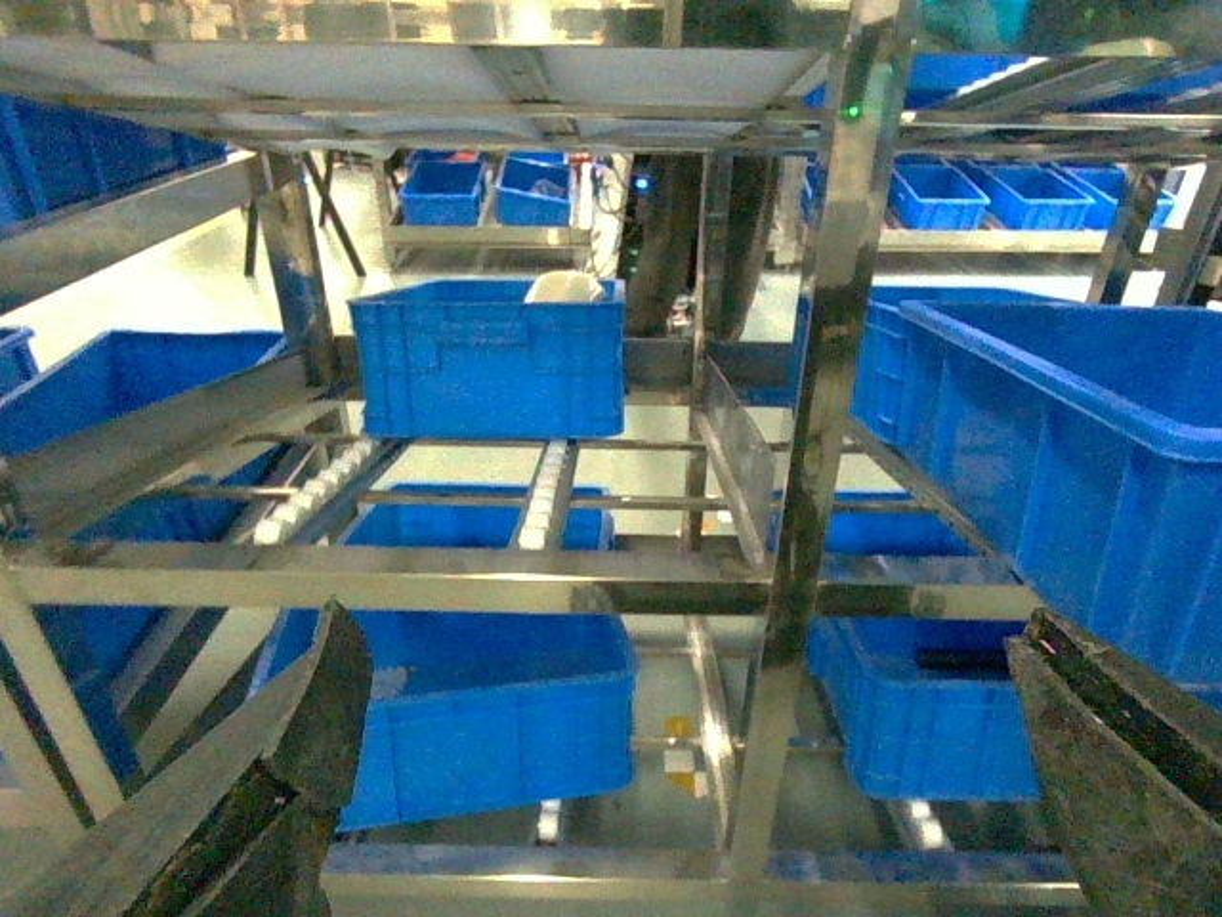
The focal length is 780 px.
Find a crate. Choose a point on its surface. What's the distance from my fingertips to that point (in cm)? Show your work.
Where the fingertips would meet: at (698, 652), depth ≈ 10.0 cm
Crate: at (464, 362), depth ≈ 87.7 cm
Forward = object depth - fingertip depth = 87.7 - 10.0 = 77.7 cm
Right of the fingertips ≈ -19.6 cm
Down from the fingertips ≈ -15.2 cm
Distance = √(forward² + right² + down²) = √(77.7² + (-19.6)² + (-15.2)²) = 81.6 cm
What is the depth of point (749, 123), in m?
0.742
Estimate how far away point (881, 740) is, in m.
0.896
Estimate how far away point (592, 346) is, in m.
0.878
